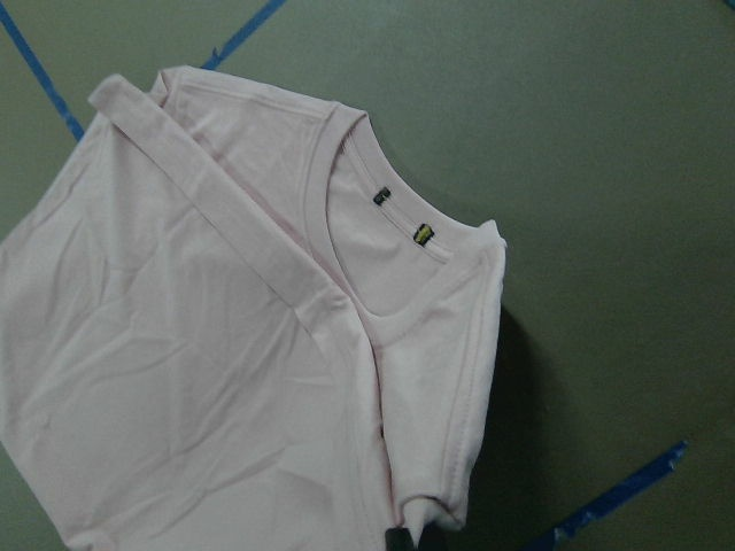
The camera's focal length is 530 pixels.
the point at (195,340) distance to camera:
0.382 metres
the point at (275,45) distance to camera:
0.389 metres
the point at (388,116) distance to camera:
0.360 metres
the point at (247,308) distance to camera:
0.372 metres
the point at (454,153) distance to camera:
0.345 metres
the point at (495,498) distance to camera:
0.318 metres
